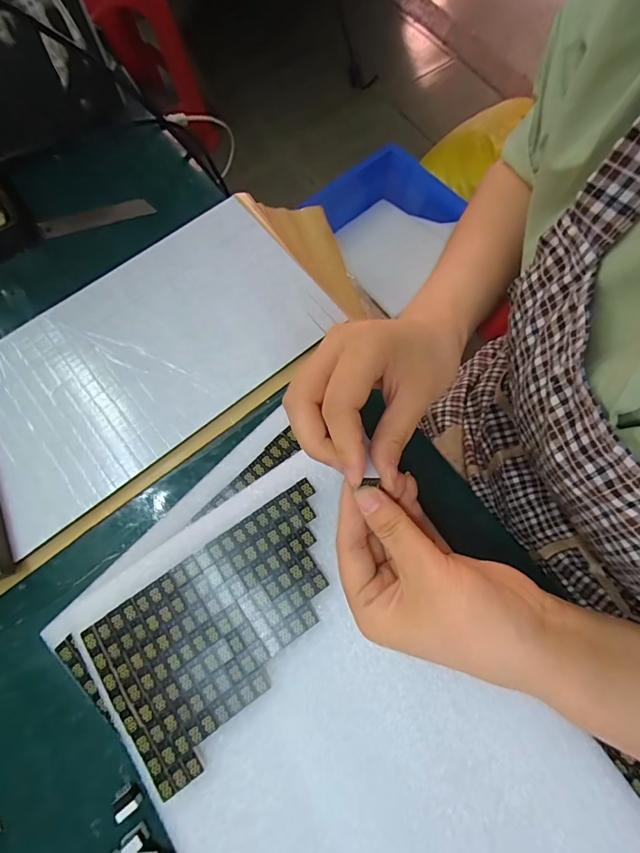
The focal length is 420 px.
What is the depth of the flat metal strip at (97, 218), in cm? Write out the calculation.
Edge pixels: (39, 232), (151, 204)
Real size ≈ 9.7 cm
Size in pixels = √((151 − 39)² + (232 − 204)²) = 115 px
Depth = focal length × real size / size in pixels = 420 × 9.7 / 115 = 35.4 cm
